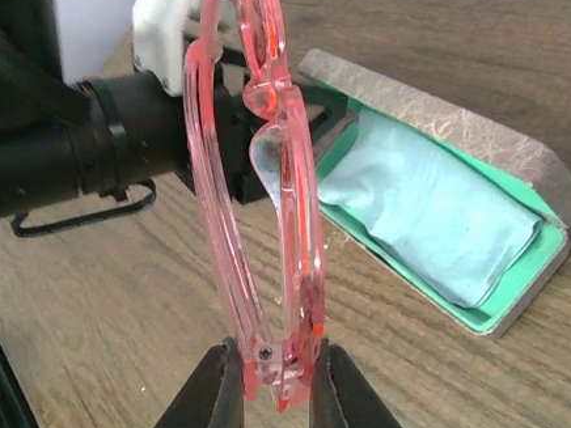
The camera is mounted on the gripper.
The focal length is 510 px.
How far does the camera sit from the spot at (x=218, y=193) (inches)?
4.3

Tell me how far into the scene the spot at (x=452, y=231) sits, measured from the camera. Report lengths in inches.
11.0

What's the depth of the spot at (x=419, y=412) in this frame (inches)?
10.3

Which sits closer to the camera, the spot at (x=325, y=364) or the spot at (x=173, y=374), in this frame?
spot at (x=325, y=364)

does the spot at (x=101, y=246) exceed 30 inches in distance from the camera
No.

